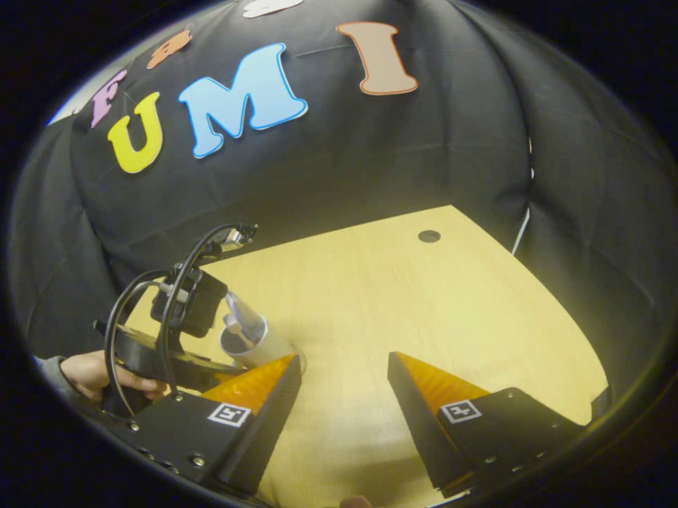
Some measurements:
Question: Estimate how far from the lens the desktop at [400, 296] is.
Answer: 37.4cm

Question: Need to know how much deeper the spot at pixel [296, 190] is than the spot at pixel [308, 108].
Answer: 13.9cm

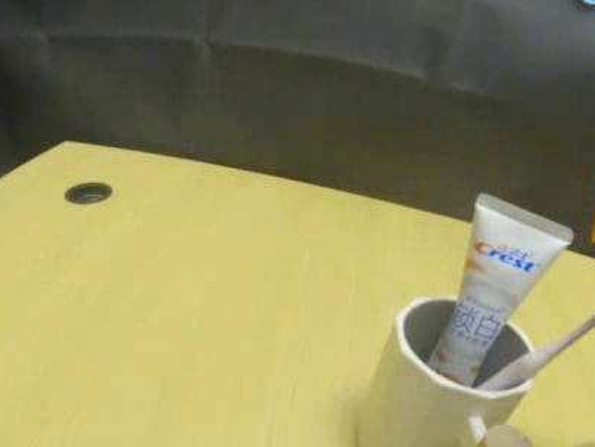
Question: Estimate how far from the lens the cup at [417, 418] is.
Answer: 20.8cm

Question: Need to know how much deeper the desk at [64, 353] is than the paste at [494, 288].
Answer: 8.5cm

